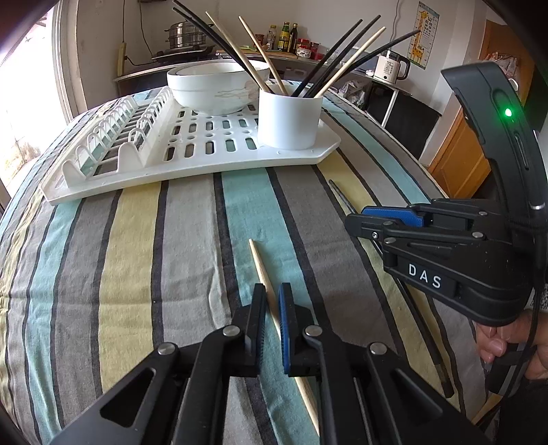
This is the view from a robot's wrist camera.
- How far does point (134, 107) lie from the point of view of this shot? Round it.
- 11 inches.
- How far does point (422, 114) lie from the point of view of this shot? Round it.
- 47 inches.
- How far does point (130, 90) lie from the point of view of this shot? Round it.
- 35 inches.
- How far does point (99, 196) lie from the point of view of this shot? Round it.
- 6 inches.
